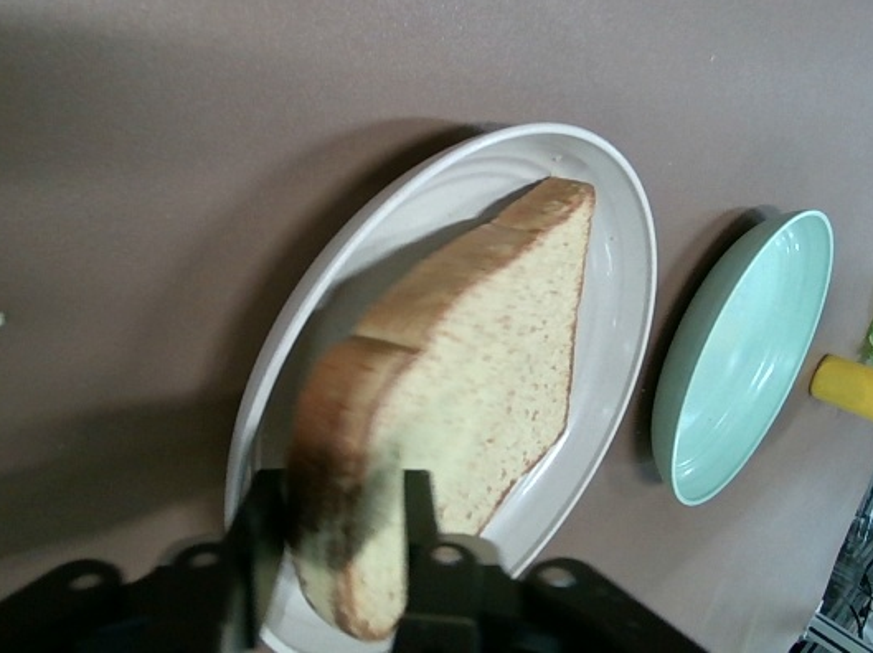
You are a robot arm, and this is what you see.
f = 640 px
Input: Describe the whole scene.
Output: A black gripper is holding a thick slice of bread over or on a whitish oval-looking dish. To the right is a mint-green dish, with a yellow object partly in view at the edge. Everything rests on a plain brownish-grey surface.
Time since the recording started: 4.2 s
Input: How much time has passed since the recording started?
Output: 4.2 seconds
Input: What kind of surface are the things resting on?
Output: They are on a plain, smooth, brownish-grey surface that looks like a tabletop.
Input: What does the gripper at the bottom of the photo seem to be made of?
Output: It seems to be made of black plastic or metal parts held with screws.
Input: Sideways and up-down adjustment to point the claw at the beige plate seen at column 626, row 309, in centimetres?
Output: right: 11.8; up: 3.2
